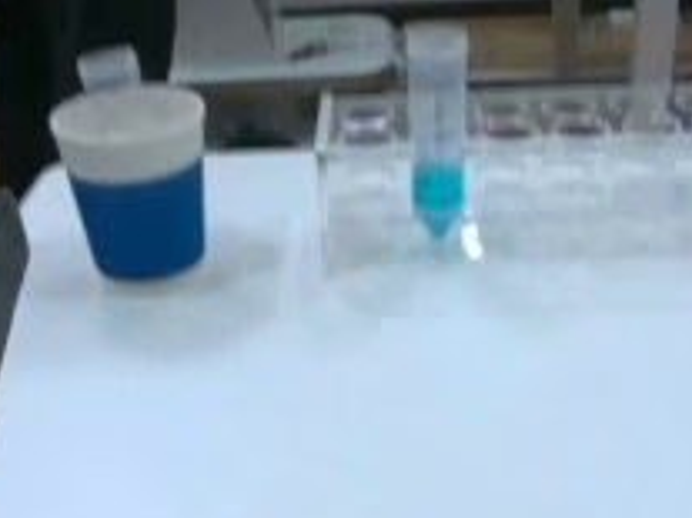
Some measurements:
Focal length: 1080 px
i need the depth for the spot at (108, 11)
The camera is 165.0 centimeters from the spot at (108, 11).
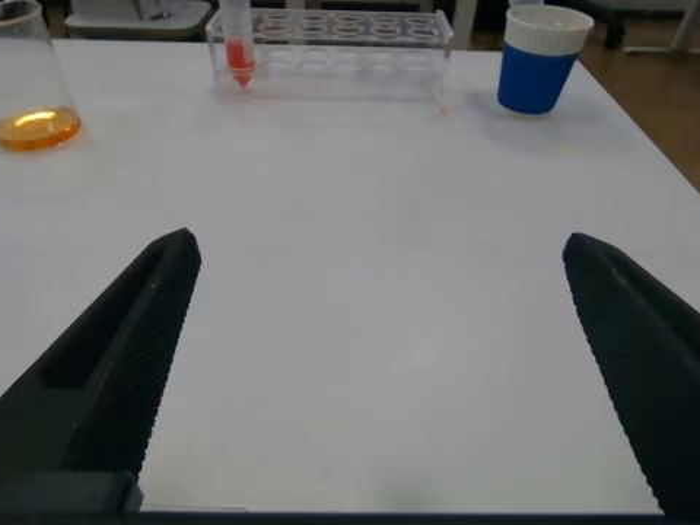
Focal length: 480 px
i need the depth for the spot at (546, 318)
The camera is 29.8 centimeters from the spot at (546, 318).
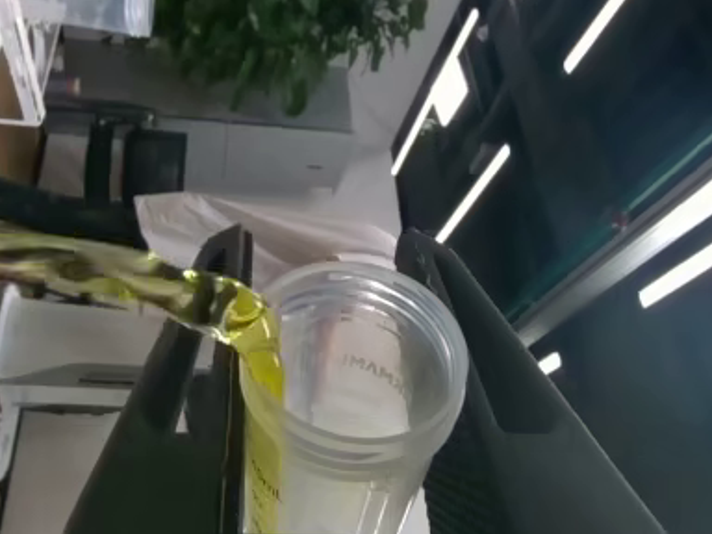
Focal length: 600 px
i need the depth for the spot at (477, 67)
The camera is 517.0 centimeters from the spot at (477, 67).
